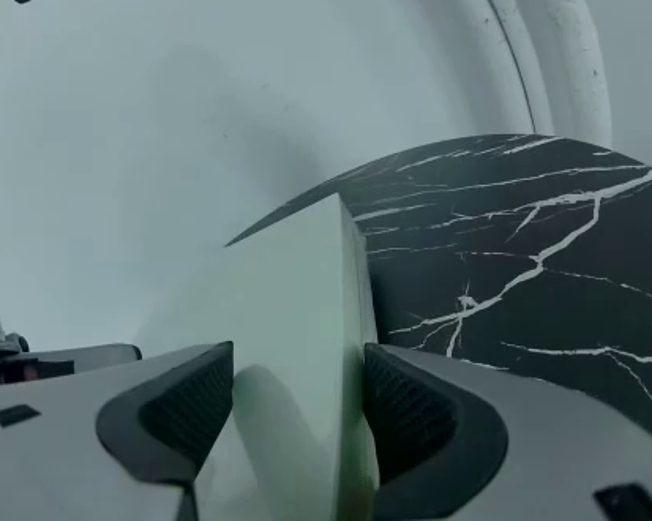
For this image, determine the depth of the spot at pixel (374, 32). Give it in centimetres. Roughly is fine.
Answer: The depth is 50 cm.
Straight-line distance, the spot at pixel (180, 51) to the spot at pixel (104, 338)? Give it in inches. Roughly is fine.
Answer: Somewhere around 33 in.
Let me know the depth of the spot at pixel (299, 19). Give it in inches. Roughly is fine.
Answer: Approximately 17 in.
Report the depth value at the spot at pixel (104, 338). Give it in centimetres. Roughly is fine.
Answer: Approximately 54 cm.
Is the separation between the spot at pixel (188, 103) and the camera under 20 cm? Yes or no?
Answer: no
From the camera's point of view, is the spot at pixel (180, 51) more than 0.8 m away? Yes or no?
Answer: no
